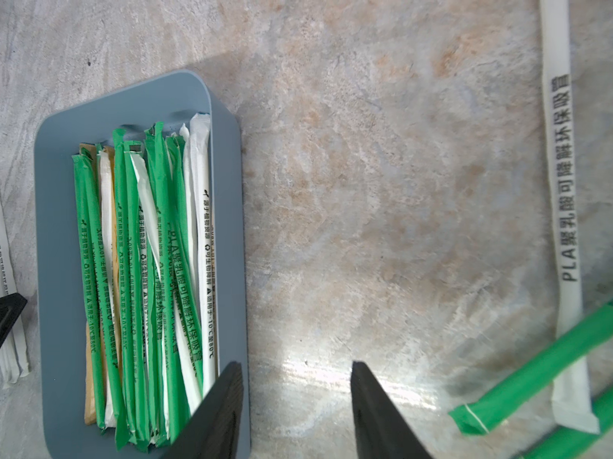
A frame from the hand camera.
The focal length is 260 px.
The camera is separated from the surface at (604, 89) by 12 centimeters.
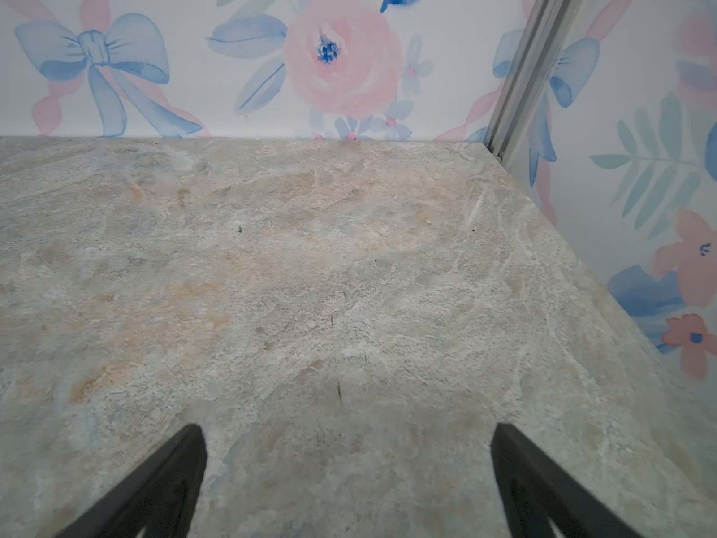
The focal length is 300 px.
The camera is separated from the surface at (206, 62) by 35 centimeters.
